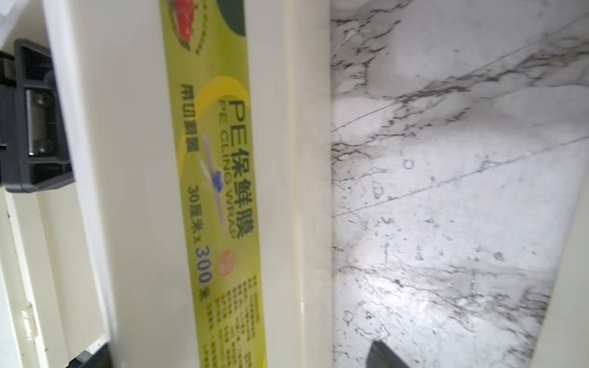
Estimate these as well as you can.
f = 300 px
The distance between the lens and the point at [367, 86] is 18.9 cm.
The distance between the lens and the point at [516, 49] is 16.5 cm.
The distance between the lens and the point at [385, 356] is 9.0 cm.
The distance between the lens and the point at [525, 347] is 18.8 cm.
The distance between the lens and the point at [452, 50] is 17.3 cm.
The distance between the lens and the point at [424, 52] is 17.7 cm.
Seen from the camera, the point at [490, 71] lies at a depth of 17.0 cm.
